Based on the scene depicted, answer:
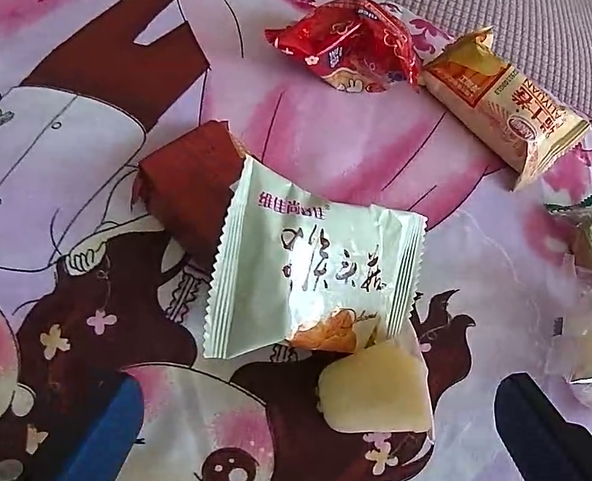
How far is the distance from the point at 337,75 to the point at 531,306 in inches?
6.14

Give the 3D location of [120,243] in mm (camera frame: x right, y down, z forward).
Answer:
(-70, 1, 168)

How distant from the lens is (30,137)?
0.17 metres

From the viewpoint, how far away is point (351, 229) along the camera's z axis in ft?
0.51

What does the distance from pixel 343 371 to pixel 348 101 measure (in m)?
0.14

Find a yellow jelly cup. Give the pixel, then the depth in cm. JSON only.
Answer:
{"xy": [374, 393], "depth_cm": 14.3}

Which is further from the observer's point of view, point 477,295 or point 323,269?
point 477,295

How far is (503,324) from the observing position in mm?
192

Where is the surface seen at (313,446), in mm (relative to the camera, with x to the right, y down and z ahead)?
(6, 77, 155)

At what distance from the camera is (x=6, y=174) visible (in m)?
0.16

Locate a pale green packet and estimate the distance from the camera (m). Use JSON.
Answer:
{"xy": [311, 274], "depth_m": 0.144}

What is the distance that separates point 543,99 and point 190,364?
0.22 metres

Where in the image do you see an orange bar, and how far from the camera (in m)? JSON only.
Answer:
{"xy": [511, 114], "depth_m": 0.214}

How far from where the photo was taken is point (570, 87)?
31.4 centimetres

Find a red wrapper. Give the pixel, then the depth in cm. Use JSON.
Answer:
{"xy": [348, 45], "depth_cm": 20.9}

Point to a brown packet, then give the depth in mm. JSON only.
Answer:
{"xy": [192, 180], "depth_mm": 163}

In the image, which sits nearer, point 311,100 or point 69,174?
point 69,174

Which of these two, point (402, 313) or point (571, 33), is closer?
point (402, 313)

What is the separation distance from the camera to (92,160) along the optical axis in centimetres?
17.5

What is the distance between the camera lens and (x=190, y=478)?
5.56 inches

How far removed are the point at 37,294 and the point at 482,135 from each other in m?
0.24

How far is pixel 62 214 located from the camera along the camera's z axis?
6.44 inches
